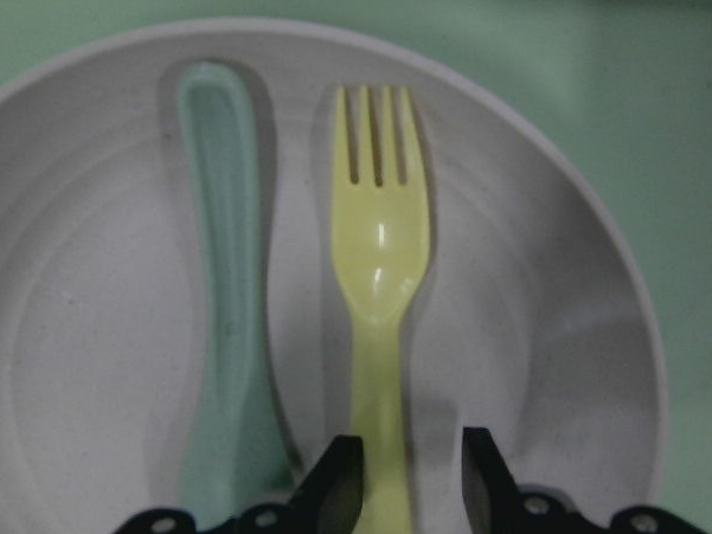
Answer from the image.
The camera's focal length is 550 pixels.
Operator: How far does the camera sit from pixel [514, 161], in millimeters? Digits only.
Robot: 125
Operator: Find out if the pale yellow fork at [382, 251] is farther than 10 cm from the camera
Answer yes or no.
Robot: yes
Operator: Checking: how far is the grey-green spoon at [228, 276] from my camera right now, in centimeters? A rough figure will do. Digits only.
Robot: 14
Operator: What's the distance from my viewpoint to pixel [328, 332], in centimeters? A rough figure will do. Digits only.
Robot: 15
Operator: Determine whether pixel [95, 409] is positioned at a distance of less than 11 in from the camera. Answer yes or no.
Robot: yes
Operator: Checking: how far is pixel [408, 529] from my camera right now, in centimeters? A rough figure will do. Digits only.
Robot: 16
